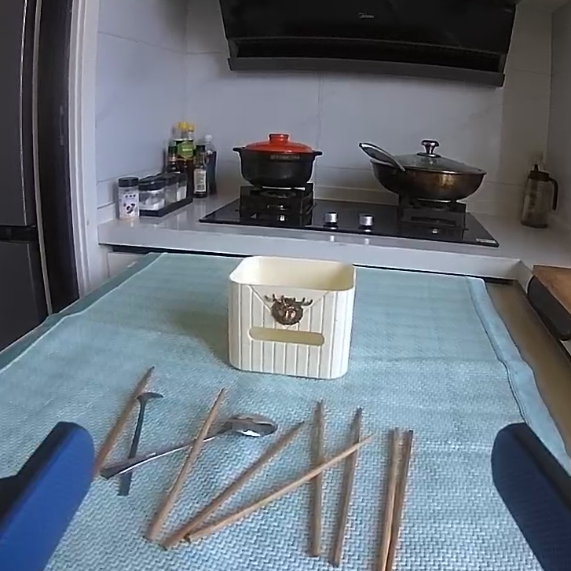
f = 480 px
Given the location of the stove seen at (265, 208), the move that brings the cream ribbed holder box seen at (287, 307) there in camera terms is 6.7 centimetres to the left, 23.6 centimetres up and 72.6 centimetres forward.
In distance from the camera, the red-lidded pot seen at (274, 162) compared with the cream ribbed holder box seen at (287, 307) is farther.
